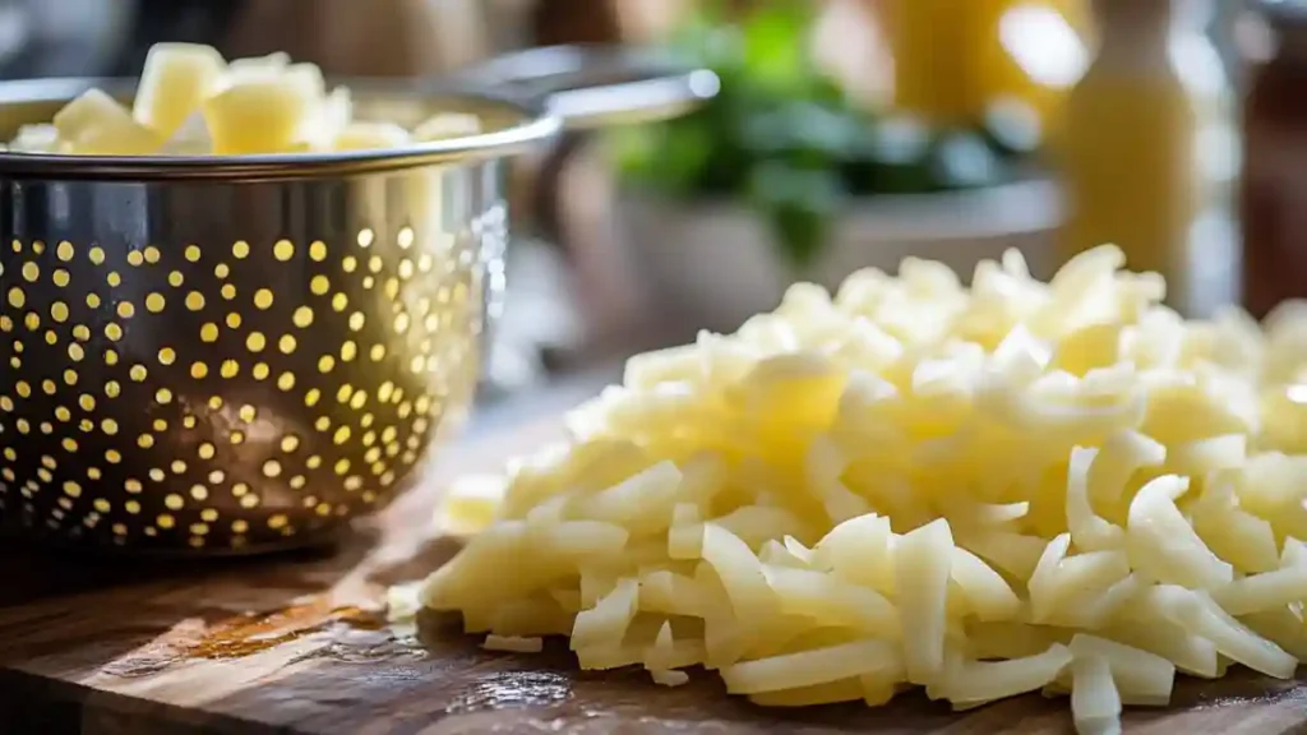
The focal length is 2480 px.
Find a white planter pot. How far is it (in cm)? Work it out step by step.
Position in the image: (867, 235)
Endpoints: (632, 267), (1058, 220)
Size in pixels = √((1058 − 632)² + (267 − 220)²) = 429 px
Physical size ≈ 17.6 cm
Depth = focal length × physical size ÷ size in pixels = 2480 × 17.6 ÷ 429 = 101.7 cm
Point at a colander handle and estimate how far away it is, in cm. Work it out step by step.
Position in the image: (600, 84)
Endpoints: (465, 70), (715, 92)
Size in pixels = √((715 − 465)² + (92 − 70)²) = 251 px
Physical size ≈ 8.8 cm
Depth = focal length × physical size ÷ size in pixels = 2480 × 8.8 ÷ 251 = 86.9 cm
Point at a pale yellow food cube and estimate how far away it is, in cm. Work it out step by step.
Position in the image: (261, 115)
Endpoints: (209, 128), (319, 101)
Size in pixels = √((319 − 209)² + (128 − 101)²) = 113 px
Physical size ≈ 3.1 cm
Depth = focal length × physical size ÷ size in pixels = 2480 × 3.1 ÷ 113 = 68.0 cm
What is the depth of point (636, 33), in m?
1.129
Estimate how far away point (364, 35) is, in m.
0.957
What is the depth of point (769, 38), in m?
1.100
